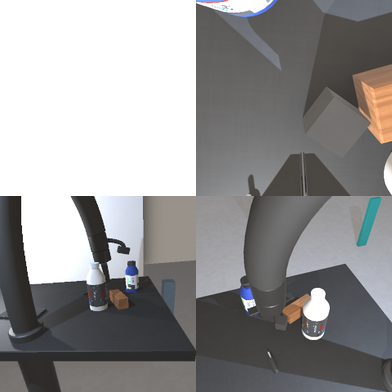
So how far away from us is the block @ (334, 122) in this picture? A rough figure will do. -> approximately 0.13 m
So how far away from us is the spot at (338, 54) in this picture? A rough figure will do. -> approximately 0.15 m
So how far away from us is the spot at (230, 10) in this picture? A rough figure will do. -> approximately 0.10 m
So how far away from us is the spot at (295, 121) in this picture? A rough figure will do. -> approximately 0.16 m
